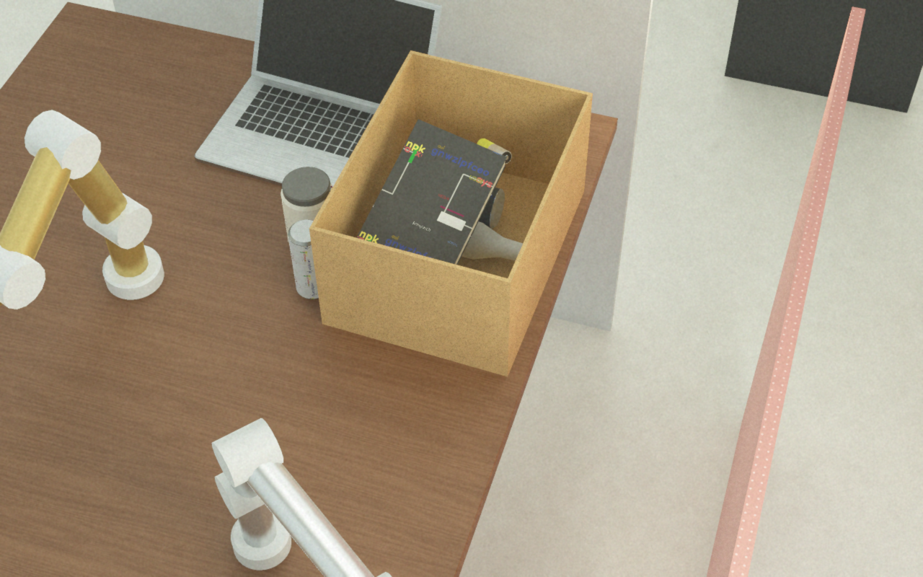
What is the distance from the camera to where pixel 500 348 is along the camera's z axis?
202.0 cm

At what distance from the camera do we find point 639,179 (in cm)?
342.3

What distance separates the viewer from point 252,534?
5.978ft

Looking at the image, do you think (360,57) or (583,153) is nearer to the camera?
(583,153)

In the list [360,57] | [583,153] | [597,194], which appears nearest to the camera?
[583,153]

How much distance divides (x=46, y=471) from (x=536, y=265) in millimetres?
762

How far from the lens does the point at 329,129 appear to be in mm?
2383

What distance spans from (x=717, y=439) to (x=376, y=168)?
1146 millimetres

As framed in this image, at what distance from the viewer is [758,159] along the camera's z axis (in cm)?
346.5

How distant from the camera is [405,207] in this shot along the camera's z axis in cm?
207.9

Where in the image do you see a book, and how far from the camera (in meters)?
[434,195], 2.087 meters

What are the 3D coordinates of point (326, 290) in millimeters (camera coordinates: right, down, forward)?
(-201, 3, 2061)

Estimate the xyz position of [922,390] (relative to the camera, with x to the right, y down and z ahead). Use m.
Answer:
(1.002, 0.222, 3.018)

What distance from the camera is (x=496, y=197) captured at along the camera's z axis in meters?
2.205

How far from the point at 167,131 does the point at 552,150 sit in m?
0.675

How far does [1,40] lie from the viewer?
3.771m

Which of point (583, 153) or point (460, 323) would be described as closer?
point (460, 323)

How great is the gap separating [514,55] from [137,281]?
0.860 m
